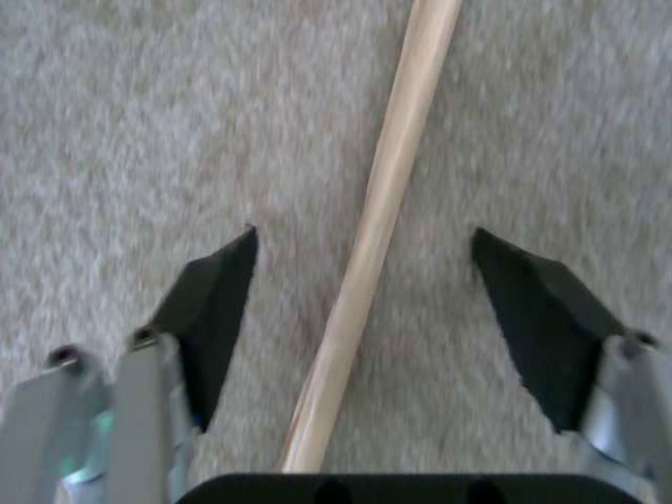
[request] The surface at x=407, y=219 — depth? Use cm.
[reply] 13.4
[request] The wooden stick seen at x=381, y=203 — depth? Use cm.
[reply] 12.5
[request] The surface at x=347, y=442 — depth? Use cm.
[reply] 13.5
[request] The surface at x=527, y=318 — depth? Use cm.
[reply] 10.2
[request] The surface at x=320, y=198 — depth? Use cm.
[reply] 13.7
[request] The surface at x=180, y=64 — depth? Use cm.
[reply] 15.0
